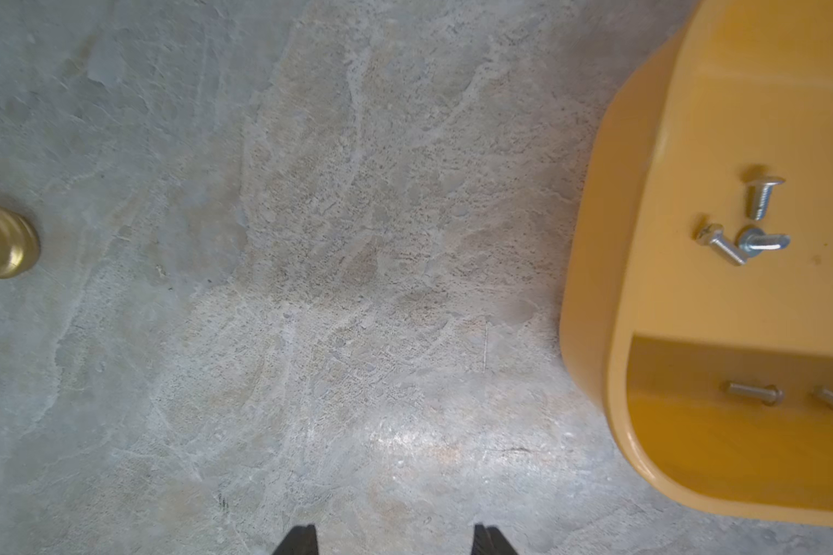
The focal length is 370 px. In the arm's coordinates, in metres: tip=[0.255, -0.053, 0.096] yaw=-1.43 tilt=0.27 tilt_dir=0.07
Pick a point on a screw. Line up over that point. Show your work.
Screw: pixel (762, 184)
Going straight down, the gripper lands at: (394, 403)
Offset right in the image ~ 0.153 m
Offset up in the image ~ 0.094 m
Image right, in the arm's axes = (cos(yaw), sin(yaw)) = (cos(-1.43), sin(-1.43)) = (0.140, -0.990)
Image up, in the arm's axes = (-sin(yaw), cos(yaw)) = (0.990, 0.140)
Move = offset right * image right + offset up * image up = 0.153 * (0.140, -0.990) + 0.094 * (0.990, 0.140) = (0.114, -0.138) m
New position = tip + move = (0.255, -0.053) + (0.114, -0.138) = (0.369, -0.191) m
Distance to move = sqrt(0.114**2 + (-0.138)**2) = 0.179 m
Lined up to begin with (within 0.02 m)? 0.179 >= 0.02, so no
